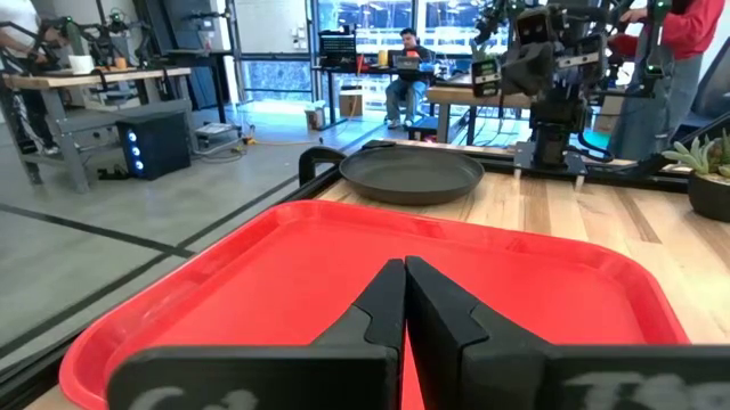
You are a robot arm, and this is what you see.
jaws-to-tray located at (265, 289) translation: left: 4.6 inches, down: 6.0 inches, forward: 9.1 inches
